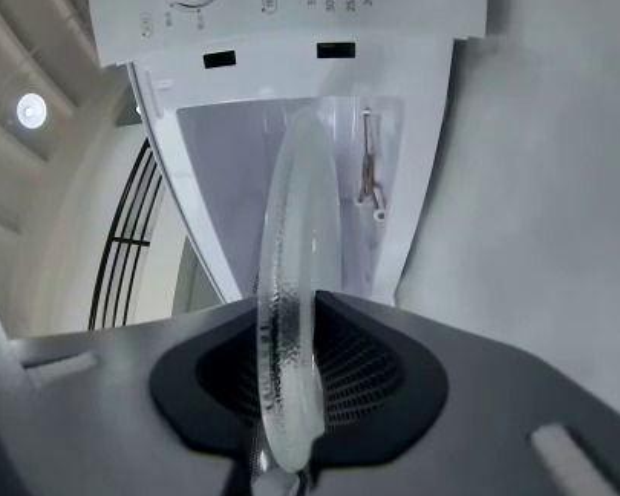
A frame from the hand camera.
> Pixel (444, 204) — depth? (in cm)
19.6 cm.
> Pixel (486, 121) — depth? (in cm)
12.1 cm.
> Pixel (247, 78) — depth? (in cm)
12.3 cm.
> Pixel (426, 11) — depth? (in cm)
6.8 cm.
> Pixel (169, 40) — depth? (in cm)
8.1 cm.
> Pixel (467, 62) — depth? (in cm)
11.6 cm.
